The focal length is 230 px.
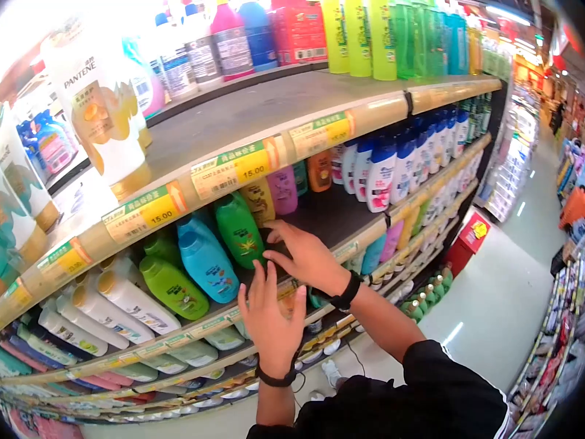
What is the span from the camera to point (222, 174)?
201mm

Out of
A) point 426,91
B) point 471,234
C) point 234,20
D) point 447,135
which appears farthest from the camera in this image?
point 471,234

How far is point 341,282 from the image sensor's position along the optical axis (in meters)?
0.345

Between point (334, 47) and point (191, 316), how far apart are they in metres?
0.587

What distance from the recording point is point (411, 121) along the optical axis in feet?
1.443

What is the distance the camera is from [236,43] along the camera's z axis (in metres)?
0.382

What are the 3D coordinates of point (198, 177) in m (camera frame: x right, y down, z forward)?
(-0.086, -0.039, 0.191)

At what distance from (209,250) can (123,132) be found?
0.204m

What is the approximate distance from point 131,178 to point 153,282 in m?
0.162

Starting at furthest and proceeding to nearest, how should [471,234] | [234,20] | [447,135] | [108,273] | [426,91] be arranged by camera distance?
1. [471,234]
2. [447,135]
3. [234,20]
4. [426,91]
5. [108,273]

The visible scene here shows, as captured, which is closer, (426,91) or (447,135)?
(426,91)

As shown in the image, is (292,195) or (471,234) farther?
(471,234)

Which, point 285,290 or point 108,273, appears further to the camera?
point 285,290

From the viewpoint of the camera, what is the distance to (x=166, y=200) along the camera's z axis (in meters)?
0.185

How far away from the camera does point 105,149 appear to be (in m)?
0.135

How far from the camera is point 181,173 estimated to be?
7.29 inches

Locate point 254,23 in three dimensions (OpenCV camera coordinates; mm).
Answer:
(-85, -488, 396)

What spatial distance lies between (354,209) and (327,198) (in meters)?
0.082

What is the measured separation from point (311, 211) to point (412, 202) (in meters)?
0.268

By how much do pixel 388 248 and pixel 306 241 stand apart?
1.362 feet

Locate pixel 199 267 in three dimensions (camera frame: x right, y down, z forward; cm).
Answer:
(-13.2, 7.0, 29.9)

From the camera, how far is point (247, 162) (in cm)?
20.7

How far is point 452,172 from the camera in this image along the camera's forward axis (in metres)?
0.585
